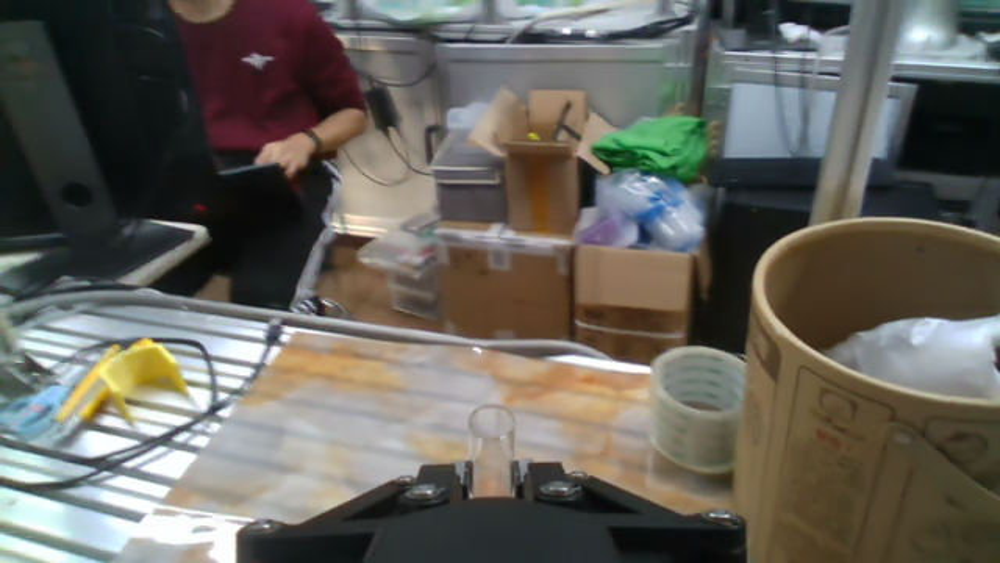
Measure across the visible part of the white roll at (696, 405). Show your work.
Real span ≈ 11.1 cm
Edges: (693, 469), (700, 347)
Span in pixels = √((700 - 693)² + (469 - 347)²) = 122 px
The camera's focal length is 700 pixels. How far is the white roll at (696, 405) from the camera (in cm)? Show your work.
Depth = focal length × real span / span in pixels = 700 × 11.1 / 122 = 63.7 cm
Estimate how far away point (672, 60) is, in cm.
190.5
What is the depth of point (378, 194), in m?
2.474
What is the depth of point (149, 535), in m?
0.583
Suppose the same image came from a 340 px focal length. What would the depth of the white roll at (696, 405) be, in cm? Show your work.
Depth = focal length × real span / span in pixels = 340 × 11.1 / 122 = 30.9 cm
